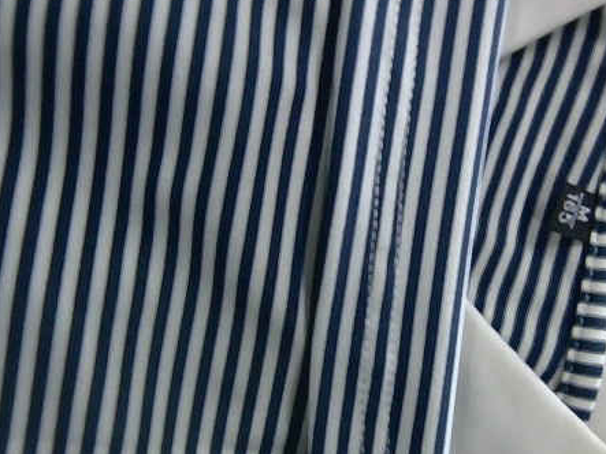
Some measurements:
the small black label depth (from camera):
0.18m.
